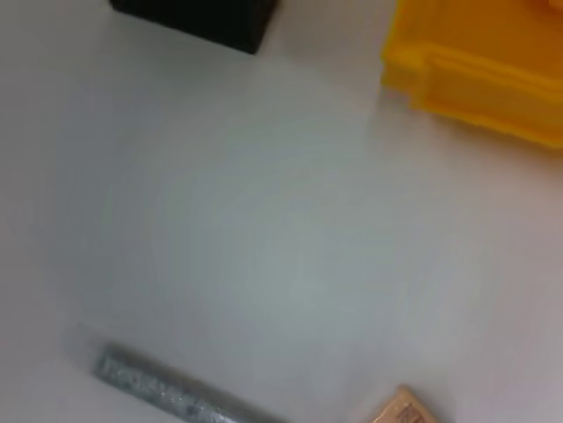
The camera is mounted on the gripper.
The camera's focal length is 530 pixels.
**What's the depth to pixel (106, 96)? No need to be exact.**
Close to 25 cm.

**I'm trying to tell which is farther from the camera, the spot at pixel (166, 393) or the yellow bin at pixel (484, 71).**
The spot at pixel (166, 393) is further.

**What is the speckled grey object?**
A long, narrow bar that looks like metal

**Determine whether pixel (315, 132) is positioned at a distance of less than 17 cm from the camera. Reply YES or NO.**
NO

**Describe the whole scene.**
The photo looks down at a plain, pale surface with a few objects around its edges. A black block and a yellow bin are partly in view at the top, and a speckled grey bar and a light brown piece are cut off at the bottom. The middle of the surface is empty.

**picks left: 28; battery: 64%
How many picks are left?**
28 picks

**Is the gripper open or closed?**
The gripper's jaws can't be seen in this view, so I can't tell.

